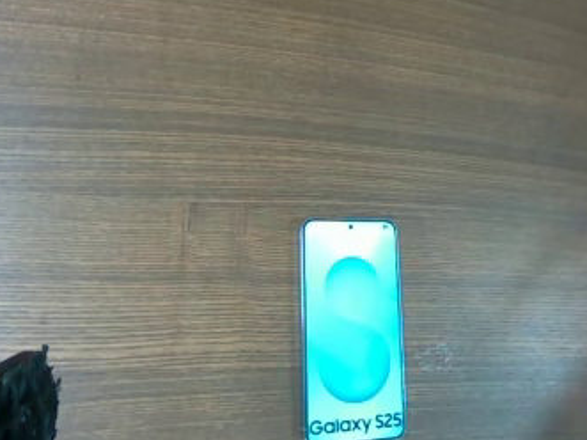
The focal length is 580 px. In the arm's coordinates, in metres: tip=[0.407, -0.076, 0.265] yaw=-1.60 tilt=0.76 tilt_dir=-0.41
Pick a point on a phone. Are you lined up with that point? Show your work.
Phone: at (355, 403)
Going straight down, the gripper lands at: (179, 340)
Error right in the picture ≈ 0.113 m
Error up in the picture ≈ -0.040 m
Picture right, in the arm's axes = (cos(yaw), sin(yaw)) = (cos(-1.60), sin(-1.60)) = (-0.029, -1.000)
Picture up, in the arm's axes = (-sin(yaw), cos(yaw)) = (1.000, -0.029)
Move = error right · picture right + error up · picture up = 0.113 · (-0.029, -1.000) + (-0.040) · (1.000, -0.029) = (-0.043, -0.112) m
New position = tip + move = (0.407, -0.076) + (-0.043, -0.112) = (0.364, -0.188) m
Length of the move = √((-0.043)² + (-0.112)²) = 0.120 m
Lined up (within 0.02 m)? 0.120 ≥ 0.02, so no
